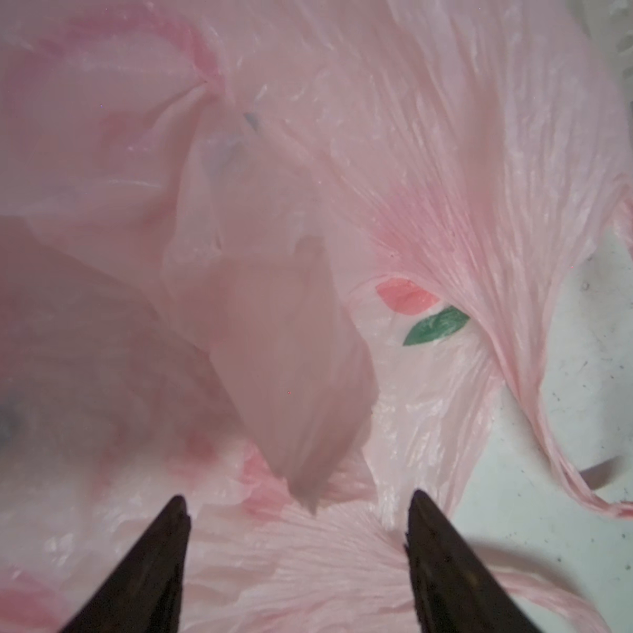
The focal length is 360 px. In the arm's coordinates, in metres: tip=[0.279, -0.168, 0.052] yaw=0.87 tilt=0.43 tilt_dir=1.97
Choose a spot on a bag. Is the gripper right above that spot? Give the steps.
Bag: pixel (82, 201)
Spot straight below the gripper: (270, 439)
Offset right in the picture ≈ -0.061 m
Offset up in the picture ≈ 0.082 m
Picture right, in the arm's axes = (cos(yaw), sin(yaw)) = (cos(0.87), sin(0.87)) = (0.645, 0.764)
Picture up, in the arm's axes = (-sin(yaw), cos(yaw)) = (-0.764, 0.645)
Move = offset right × picture right + offset up × picture up = -0.061 × (0.645, 0.764) + 0.082 × (-0.764, 0.645) = (-0.102, 0.006) m
Goal = tip + move = (0.279, -0.168) + (-0.102, 0.006) = (0.177, -0.162) m
Length of the move = √((-0.102)² + 0.006²) = 0.102 m
Lined up (within 0.02 m)? 0.102 ≥ 0.02, so no
